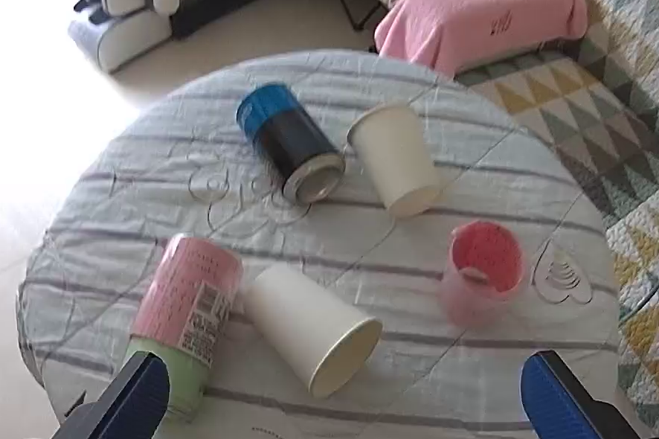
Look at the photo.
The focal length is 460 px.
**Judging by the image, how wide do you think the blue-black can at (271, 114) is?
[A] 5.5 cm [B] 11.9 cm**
A

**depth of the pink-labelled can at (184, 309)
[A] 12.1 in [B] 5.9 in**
A

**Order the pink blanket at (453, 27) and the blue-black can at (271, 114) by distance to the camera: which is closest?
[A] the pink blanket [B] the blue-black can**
B

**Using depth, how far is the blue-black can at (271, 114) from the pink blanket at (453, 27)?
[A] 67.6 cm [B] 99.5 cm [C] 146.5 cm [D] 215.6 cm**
A

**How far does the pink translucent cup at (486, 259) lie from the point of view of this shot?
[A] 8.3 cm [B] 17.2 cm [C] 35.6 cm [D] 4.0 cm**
C

